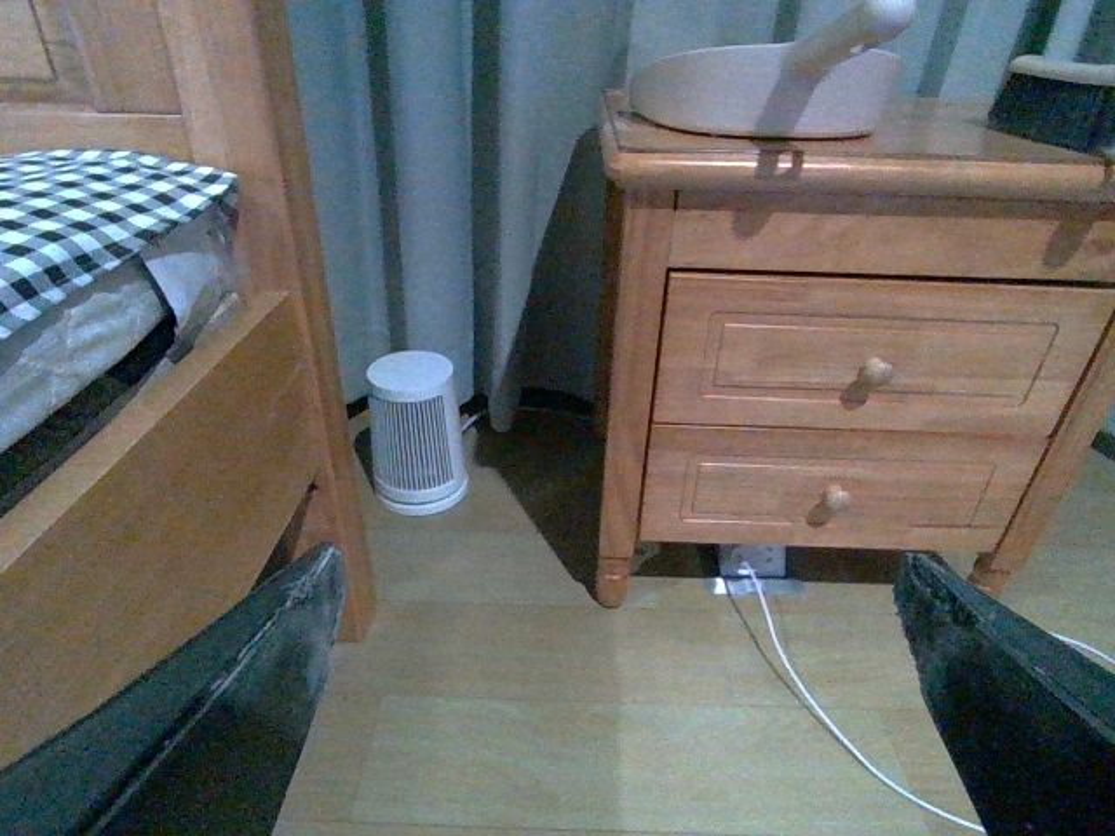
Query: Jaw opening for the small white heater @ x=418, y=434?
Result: ~12.0 centimetres
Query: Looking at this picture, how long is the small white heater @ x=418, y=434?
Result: ~22.3 centimetres
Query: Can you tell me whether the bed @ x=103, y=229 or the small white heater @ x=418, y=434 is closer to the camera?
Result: The bed
